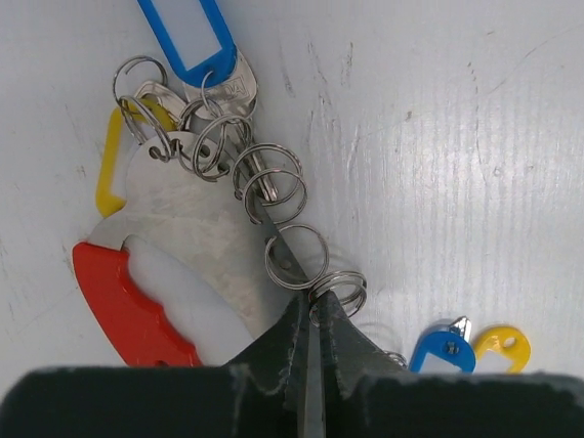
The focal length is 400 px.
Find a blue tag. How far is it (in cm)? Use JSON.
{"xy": [446, 345], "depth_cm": 16.1}
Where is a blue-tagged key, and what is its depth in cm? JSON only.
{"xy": [191, 30], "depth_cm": 12.8}
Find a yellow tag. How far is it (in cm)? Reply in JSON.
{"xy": [507, 342], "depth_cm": 16.2}
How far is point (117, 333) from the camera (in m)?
0.17
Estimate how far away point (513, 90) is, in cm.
13.0
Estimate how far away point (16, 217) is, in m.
0.15
